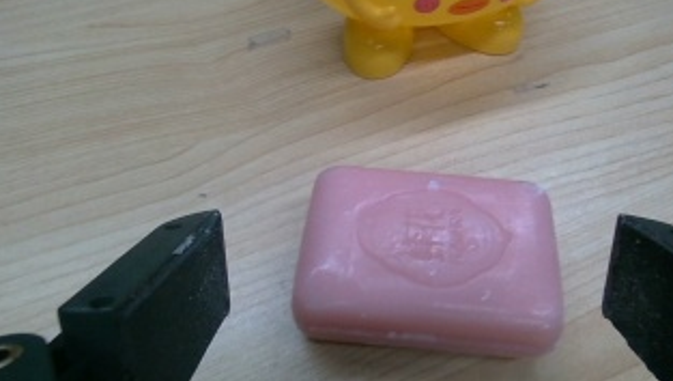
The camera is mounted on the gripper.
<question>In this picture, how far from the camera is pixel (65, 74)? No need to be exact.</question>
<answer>about 220 mm</answer>
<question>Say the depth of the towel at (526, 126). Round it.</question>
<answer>not in the image</answer>
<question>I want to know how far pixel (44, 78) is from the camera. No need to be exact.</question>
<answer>about 219 mm</answer>
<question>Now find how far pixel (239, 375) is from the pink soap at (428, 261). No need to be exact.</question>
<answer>about 68 mm</answer>
